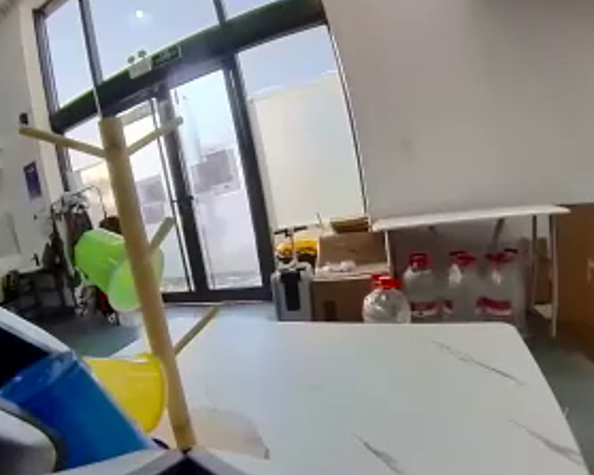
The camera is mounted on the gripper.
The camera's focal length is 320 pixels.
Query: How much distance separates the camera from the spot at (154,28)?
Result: Estimated at 293.2 cm.
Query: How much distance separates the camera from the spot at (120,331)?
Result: Estimated at 278.8 cm.
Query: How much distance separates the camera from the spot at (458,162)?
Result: Estimated at 244.0 cm.
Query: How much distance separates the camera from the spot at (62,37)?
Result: Estimated at 310.4 cm.
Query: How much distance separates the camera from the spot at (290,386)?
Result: Estimated at 41.4 cm.
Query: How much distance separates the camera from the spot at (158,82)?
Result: Estimated at 299.4 cm.
